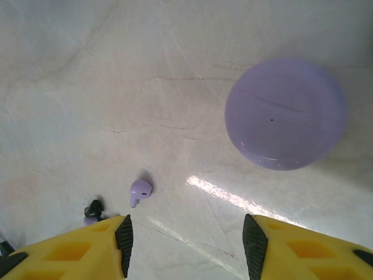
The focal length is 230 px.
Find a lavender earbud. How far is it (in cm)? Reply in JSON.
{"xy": [140, 191], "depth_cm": 17.4}
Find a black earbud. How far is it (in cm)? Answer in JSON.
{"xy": [94, 207], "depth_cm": 22.1}
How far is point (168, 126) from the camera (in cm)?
15.5
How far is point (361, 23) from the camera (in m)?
0.088
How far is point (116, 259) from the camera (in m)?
0.074
